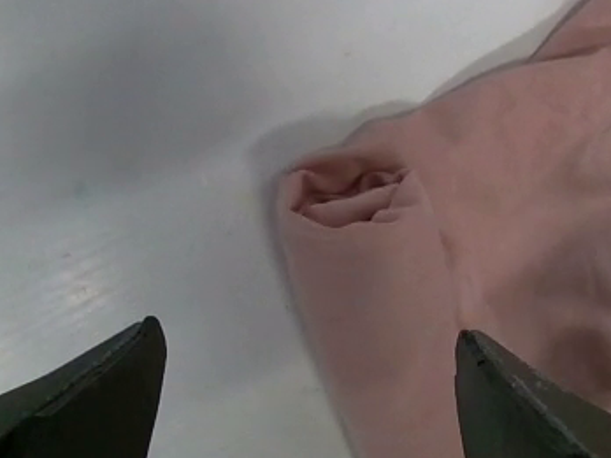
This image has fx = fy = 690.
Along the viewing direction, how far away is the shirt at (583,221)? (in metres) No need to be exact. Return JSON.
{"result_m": 0.31}
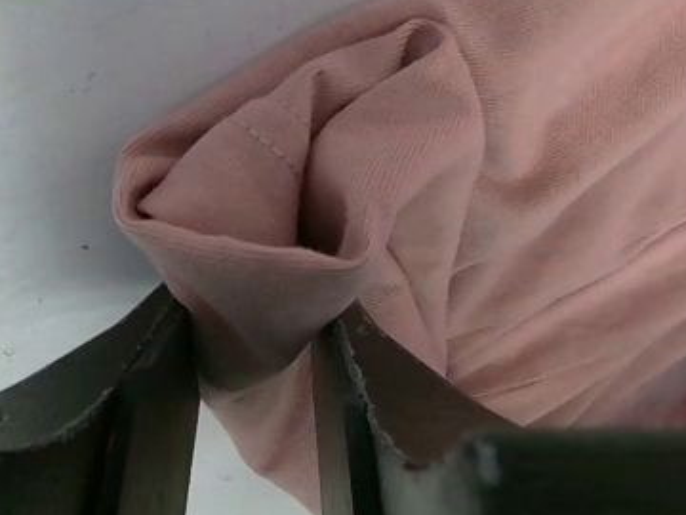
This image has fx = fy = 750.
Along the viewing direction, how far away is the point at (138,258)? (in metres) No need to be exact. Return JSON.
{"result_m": 0.14}
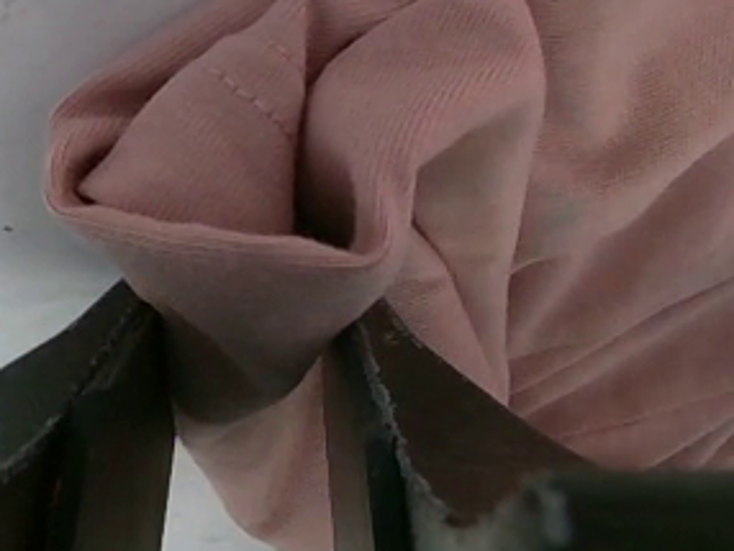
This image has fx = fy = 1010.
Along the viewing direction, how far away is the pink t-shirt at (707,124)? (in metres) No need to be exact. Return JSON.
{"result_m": 0.16}
